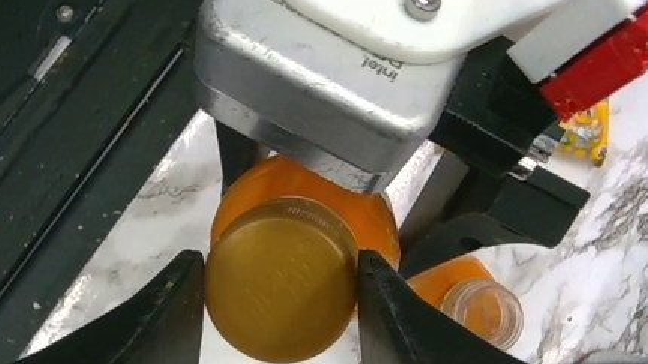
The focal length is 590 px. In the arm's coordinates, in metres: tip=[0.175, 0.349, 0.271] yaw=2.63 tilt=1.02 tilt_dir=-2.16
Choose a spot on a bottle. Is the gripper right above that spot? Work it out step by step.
Bottle: pixel (290, 231)
Spot straight below the gripper: (281, 266)
Error right in the image ≈ 0.002 m
Error up in the image ≈ 0.009 m
Image right, in the arm's axes = (cos(yaw), sin(yaw)) = (cos(2.63), sin(2.63)) = (-0.872, 0.490)
Image up, in the arm's axes = (-sin(yaw), cos(yaw)) = (-0.490, -0.872)
Move = error right · image right + error up · image up = 0.002 · (-0.872, 0.490) + 0.009 · (-0.490, -0.872) = (-0.006, -0.007) m
Goal = tip + move = (0.175, 0.349) + (-0.006, -0.007) = (0.169, 0.342) m
Length of the move = √((-0.006)² + (-0.007)²) = 0.009 m
Lined up (within 0.02 m)? 0.009 < 0.02, so yes
